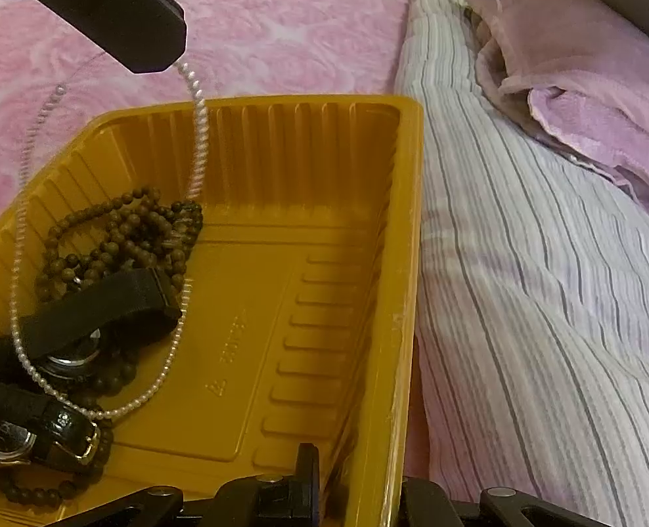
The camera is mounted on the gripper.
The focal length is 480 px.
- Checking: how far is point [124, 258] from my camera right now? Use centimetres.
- It's 25.4 centimetres away.
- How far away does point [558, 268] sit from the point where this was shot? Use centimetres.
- I'd estimate 24.3 centimetres.
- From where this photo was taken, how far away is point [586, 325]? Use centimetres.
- It's about 21.9 centimetres away.
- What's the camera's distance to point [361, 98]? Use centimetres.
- Roughly 25.3 centimetres from the viewpoint.
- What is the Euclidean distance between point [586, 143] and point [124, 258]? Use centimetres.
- Approximately 34.5 centimetres.
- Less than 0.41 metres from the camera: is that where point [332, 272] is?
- Yes.
